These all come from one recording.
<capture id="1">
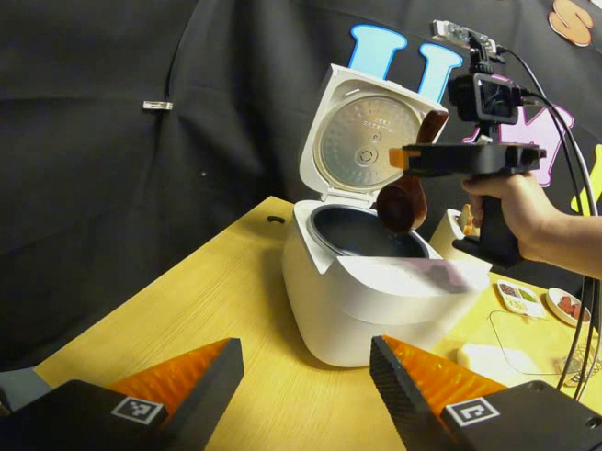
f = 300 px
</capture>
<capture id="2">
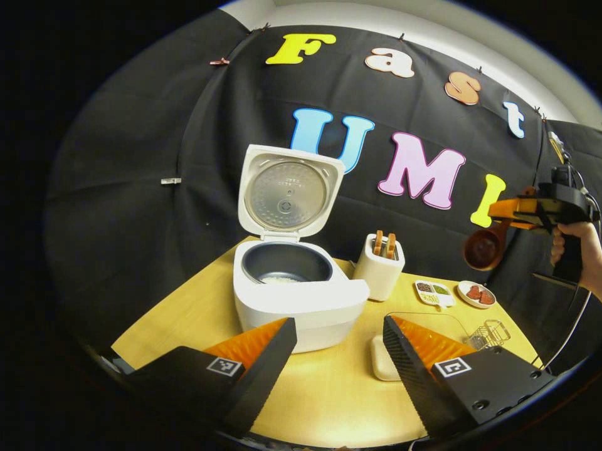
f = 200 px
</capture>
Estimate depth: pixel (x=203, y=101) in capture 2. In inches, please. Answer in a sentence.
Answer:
From the lens, pixel (x=203, y=101) in capture 2 is about 26.9 inches away.
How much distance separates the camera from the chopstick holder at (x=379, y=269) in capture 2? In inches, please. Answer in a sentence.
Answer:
The distance between the camera and the chopstick holder at (x=379, y=269) in capture 2 comes out to 19.8 inches.
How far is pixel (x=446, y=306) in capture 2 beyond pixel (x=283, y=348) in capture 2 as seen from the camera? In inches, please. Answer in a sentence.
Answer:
With pixel (x=283, y=348) in capture 2 set to zero depth, pixel (x=446, y=306) in capture 2 sits at 15.6 inches.
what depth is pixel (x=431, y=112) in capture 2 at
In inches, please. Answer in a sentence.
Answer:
From where the picture was taken, pixel (x=431, y=112) in capture 2 is about 22.8 inches away.
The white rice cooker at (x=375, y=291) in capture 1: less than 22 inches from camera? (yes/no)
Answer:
Yes.
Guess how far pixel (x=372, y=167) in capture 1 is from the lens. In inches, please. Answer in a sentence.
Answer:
The distance between the camera and pixel (x=372, y=167) in capture 1 comes out to 20.0 inches.
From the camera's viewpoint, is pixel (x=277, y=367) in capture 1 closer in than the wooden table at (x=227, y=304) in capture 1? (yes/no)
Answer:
Yes.
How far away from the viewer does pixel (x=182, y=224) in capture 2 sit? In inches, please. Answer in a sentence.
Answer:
From where the picture was taken, pixel (x=182, y=224) in capture 2 is about 33.4 inches away.
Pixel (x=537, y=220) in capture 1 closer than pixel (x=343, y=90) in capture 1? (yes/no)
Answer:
Yes.
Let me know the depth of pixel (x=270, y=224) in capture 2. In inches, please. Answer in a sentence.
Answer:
The camera is separated from pixel (x=270, y=224) in capture 2 by 20.1 inches.
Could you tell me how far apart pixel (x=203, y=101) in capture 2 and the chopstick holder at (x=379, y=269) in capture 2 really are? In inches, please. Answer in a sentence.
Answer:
The actual distance between pixel (x=203, y=101) in capture 2 and the chopstick holder at (x=379, y=269) in capture 2 is close to 42.2 inches.
